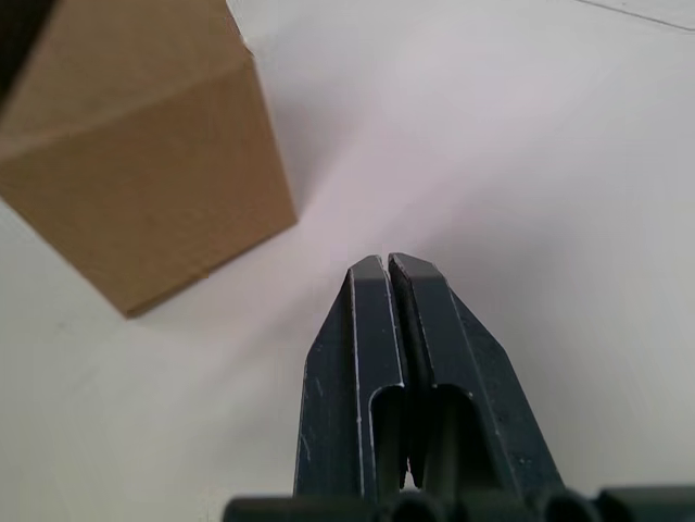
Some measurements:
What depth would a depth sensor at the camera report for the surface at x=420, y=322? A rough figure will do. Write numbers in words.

three inches

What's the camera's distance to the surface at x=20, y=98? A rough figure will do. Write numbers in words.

three inches

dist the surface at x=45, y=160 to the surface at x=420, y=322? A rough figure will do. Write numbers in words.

three inches

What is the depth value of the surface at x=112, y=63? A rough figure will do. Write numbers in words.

four inches

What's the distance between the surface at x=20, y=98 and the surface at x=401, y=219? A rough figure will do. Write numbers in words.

four inches

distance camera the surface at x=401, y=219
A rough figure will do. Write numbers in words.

five inches

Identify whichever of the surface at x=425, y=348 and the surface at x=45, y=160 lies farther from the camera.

the surface at x=45, y=160

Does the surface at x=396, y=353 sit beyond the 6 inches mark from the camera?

no

